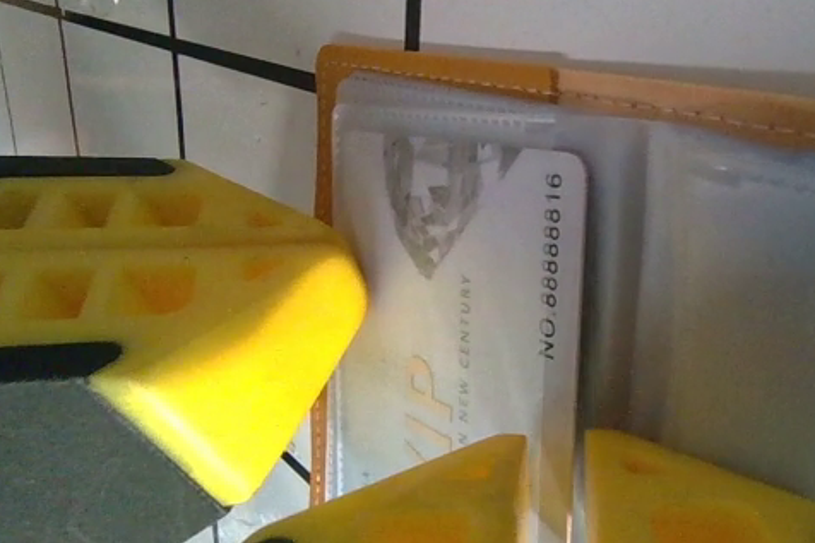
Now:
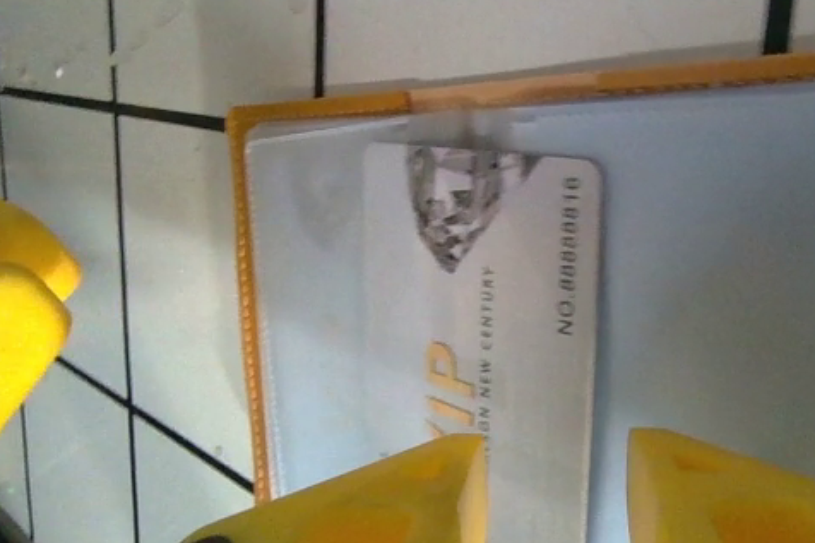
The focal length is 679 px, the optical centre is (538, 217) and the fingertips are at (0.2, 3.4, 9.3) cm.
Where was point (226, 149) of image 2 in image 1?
[304, 102]
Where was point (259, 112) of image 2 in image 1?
[350, 57]
